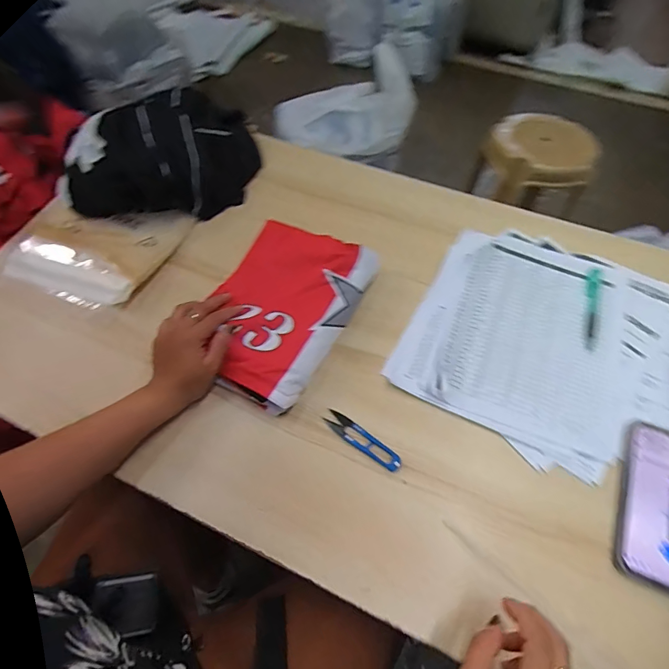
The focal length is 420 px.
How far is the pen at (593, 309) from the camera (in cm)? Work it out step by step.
Edges: (595, 268), (589, 349)
Physical span parallel to the image plane ≈ 10.9 cm
Apparent span = sqrt((595 - 589)^2 + (349 - 268)^2) = 81 px
Depth = focal length * physical span / apparent span = 420 * 10.9 / 81 = 56.5 cm
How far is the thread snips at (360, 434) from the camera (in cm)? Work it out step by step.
Edges: (325, 417), (399, 469)
Physical span parallel to the image plane ≈ 10.4 cm
Apparent span = sqrt((399 - 325)^2 + (469 - 417)^2) = 90 px
Depth = focal length * physical span / apparent span = 420 * 10.4 / 90 = 48.5 cm
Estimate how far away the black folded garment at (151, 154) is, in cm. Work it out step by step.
Edges: (64, 156), (261, 156)
Physical span parallel to the image plane ≈ 30.9 cm
Apparent span = 261 - 64 = 197 px
Depth = focal length * physical span / apparent span = 420 * 30.9 / 197 = 65.9 cm
